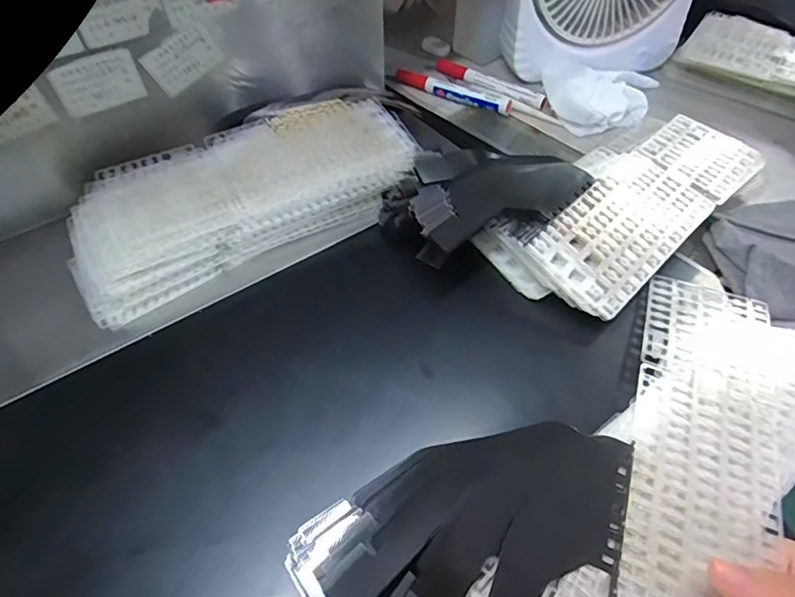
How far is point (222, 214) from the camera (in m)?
0.39
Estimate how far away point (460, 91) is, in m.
0.54
